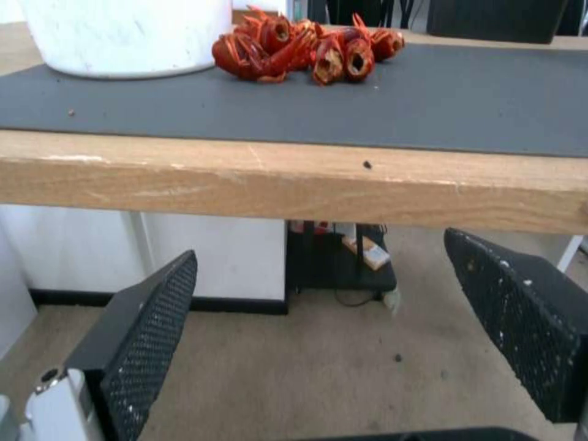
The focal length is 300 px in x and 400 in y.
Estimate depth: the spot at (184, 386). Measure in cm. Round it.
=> Roughly 89 centimeters.
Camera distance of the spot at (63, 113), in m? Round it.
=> The spot at (63, 113) sits about 0.20 meters away.
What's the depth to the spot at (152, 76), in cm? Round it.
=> It's 27 centimeters away.
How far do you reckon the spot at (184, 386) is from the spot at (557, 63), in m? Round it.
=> Looks like 0.99 meters.
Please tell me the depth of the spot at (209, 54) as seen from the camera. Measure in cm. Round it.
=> Around 29 centimeters.
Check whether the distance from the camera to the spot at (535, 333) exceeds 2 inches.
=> yes
